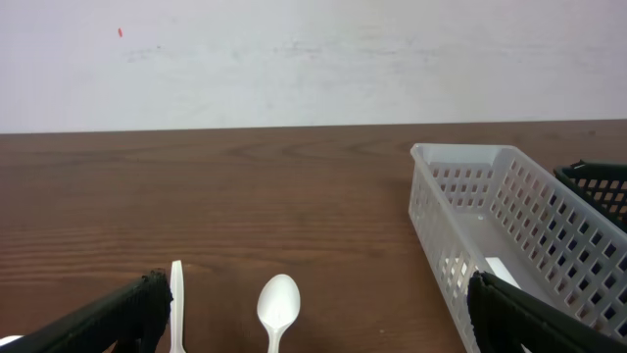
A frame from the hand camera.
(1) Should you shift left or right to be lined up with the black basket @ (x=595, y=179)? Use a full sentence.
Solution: From the hand's current position, the black basket @ (x=595, y=179) is to the right.
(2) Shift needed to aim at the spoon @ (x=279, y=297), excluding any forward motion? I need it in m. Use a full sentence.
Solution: In the wrist camera view, aligning the jaws with the spoon @ (x=279, y=297) takes a move of 0.032 m to the left and 0.149 m down.
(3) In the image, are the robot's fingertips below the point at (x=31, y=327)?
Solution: Nope.
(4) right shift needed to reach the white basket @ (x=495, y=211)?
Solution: yep
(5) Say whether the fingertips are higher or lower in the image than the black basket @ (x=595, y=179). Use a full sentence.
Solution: In the image, the fingertips appear lower than the black basket @ (x=595, y=179).
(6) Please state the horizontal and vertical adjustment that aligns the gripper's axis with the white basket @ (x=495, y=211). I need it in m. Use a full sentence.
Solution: The sideways and vertical offset from the gripper's axis to the white basket @ (x=495, y=211) is 0.214 m to the right and 0.131 m down.
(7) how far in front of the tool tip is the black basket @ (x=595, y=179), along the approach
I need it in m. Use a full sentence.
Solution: The forward distance from the fingertips along the tool axis to the black basket @ (x=595, y=179) is 0.249 m.
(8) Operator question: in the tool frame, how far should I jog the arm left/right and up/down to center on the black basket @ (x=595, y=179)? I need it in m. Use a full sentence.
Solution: The alignment correction needed for the black basket @ (x=595, y=179) in gripper coordinates is 0.316 m to the right and 0.088 m down.
